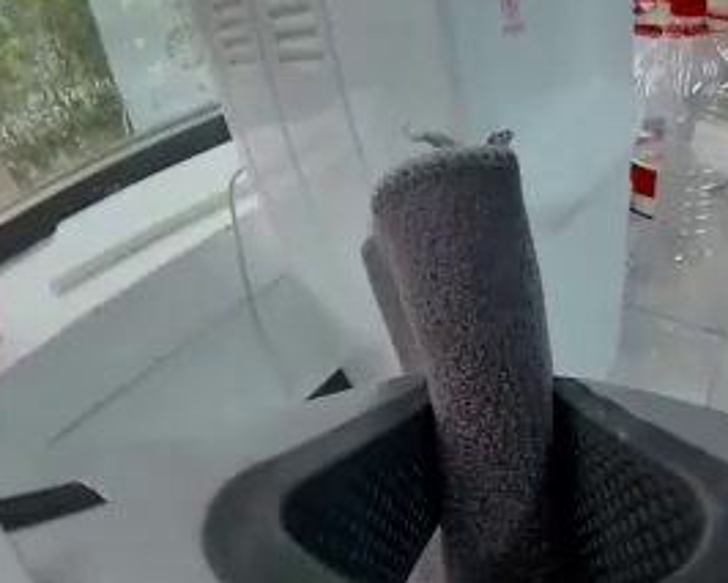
In camera coordinates, the rolled grey cloth near (463, 316) has a depth of 8.3 cm.
The distance from pixel (135, 179) to the rolled grey cloth near (463, 316) is 70.0 cm.
From where the picture was taken, pixel (370, 431) is about 8.6 cm away.
Along the viewing axis, pixel (140, 255) lies beyond pixel (420, 395) by 38.6 cm.
The camera sees pixel (647, 12) at a depth of 42.9 cm.
Seen from the camera, pixel (302, 75) lies at a depth of 24.7 cm.
From the viewpoint of this photo, pixel (135, 179) is 64.4 cm away.
